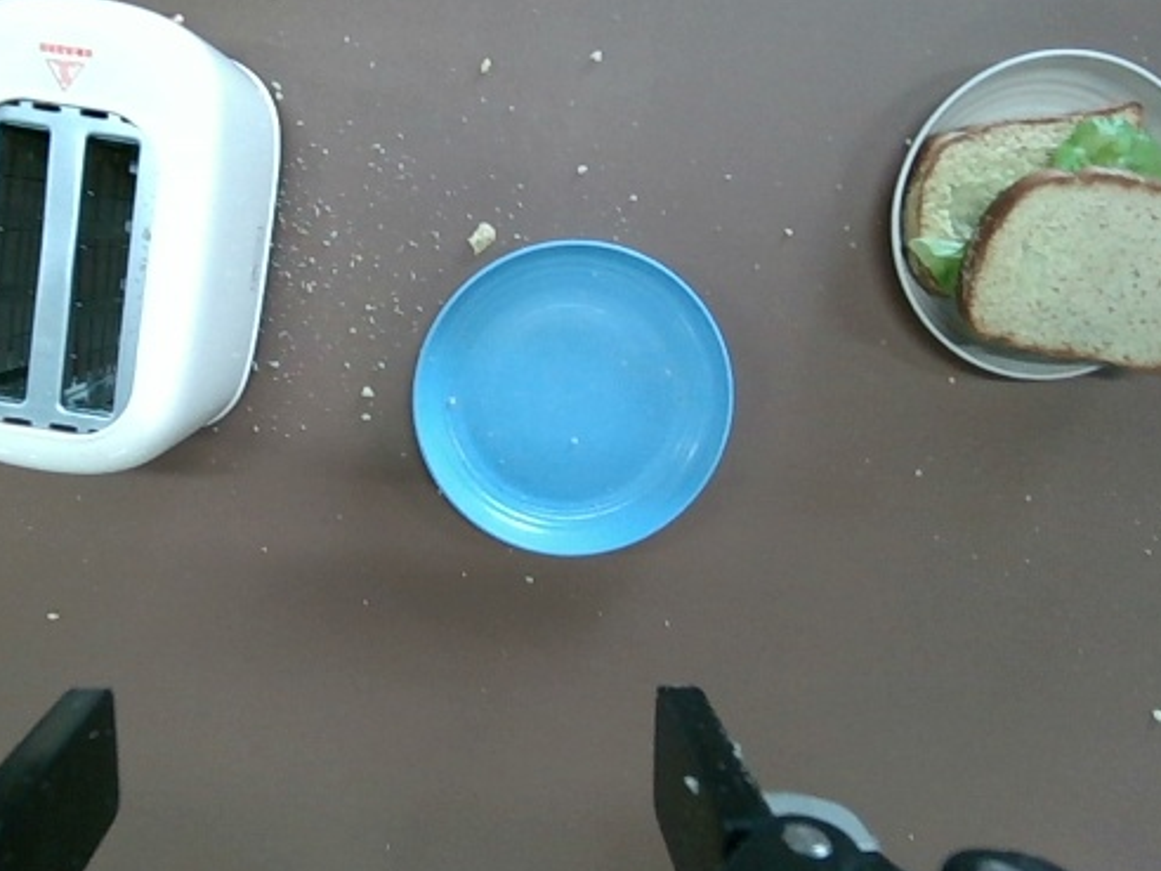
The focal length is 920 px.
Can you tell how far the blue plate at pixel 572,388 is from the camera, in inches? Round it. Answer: 23 in.
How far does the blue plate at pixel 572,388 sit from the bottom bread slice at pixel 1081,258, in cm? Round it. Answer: 30 cm.
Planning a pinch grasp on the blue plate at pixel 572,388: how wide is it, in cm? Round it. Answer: 20 cm.
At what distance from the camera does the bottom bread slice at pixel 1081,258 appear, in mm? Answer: 519 mm.
